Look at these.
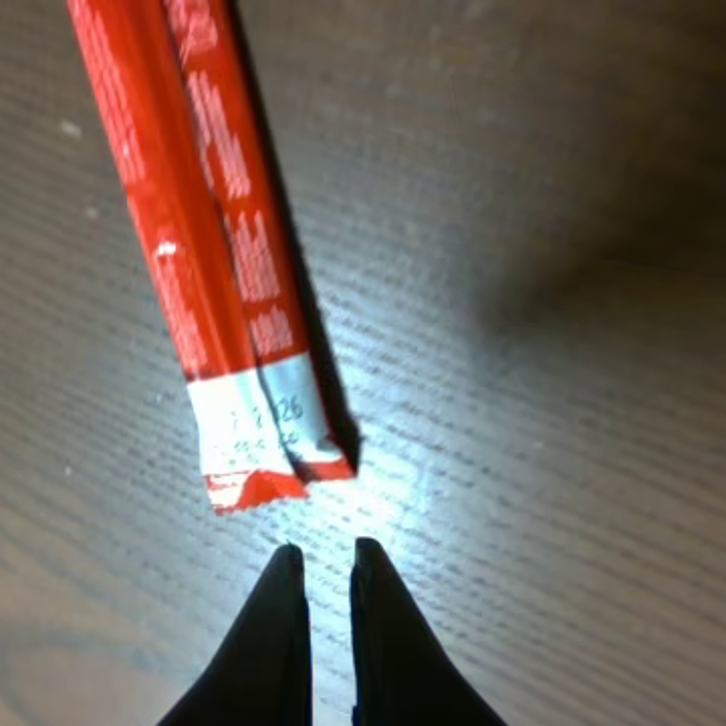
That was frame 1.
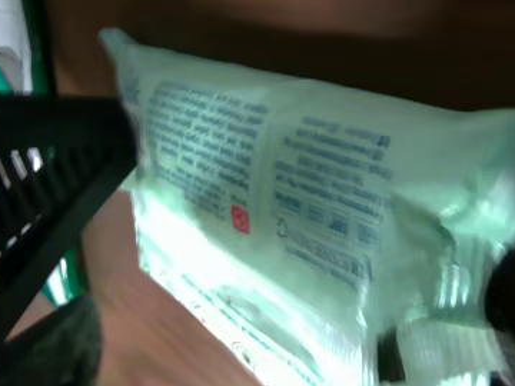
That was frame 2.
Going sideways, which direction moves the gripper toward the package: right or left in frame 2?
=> right
